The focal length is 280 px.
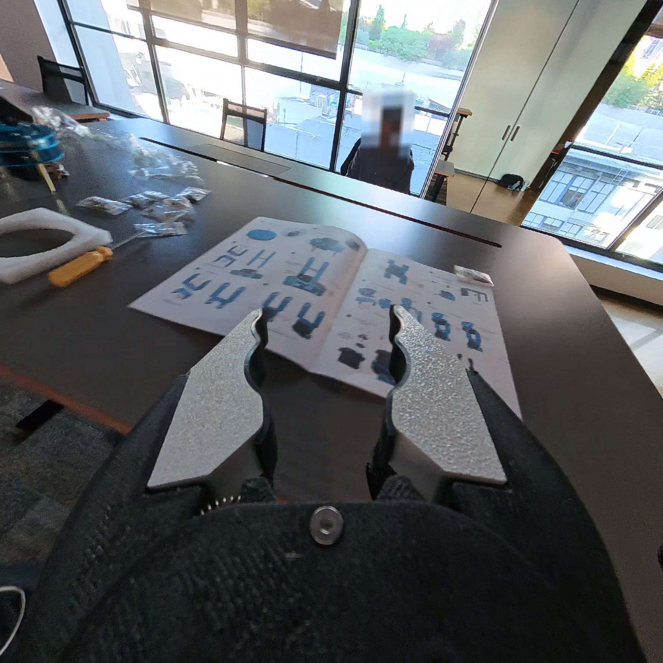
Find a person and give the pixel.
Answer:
[380,161]

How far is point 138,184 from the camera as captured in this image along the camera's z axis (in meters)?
0.512

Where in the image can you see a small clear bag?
[472,275]

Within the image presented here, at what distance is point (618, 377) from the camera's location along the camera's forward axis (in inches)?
13.42

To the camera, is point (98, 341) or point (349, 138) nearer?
point (98, 341)

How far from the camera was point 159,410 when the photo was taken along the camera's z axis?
0.255 feet

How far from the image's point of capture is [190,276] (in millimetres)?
345

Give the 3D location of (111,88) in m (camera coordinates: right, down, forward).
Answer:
(-3.034, -3.358, 3.839)

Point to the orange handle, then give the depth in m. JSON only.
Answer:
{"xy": [79, 267], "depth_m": 0.306}

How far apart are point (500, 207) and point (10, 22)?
6.058 metres

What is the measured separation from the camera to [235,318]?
11.61 inches

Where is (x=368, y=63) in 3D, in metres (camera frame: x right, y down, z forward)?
(0.377, -2.721, 2.823)

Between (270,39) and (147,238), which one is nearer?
(147,238)

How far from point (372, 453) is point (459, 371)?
0.157 metres

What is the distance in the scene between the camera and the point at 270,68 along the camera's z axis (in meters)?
3.105

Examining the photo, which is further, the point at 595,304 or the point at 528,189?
the point at 528,189

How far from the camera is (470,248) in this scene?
548mm

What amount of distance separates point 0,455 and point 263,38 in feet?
13.479

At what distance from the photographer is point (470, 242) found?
57.1 centimetres

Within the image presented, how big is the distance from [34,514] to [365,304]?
1.506m
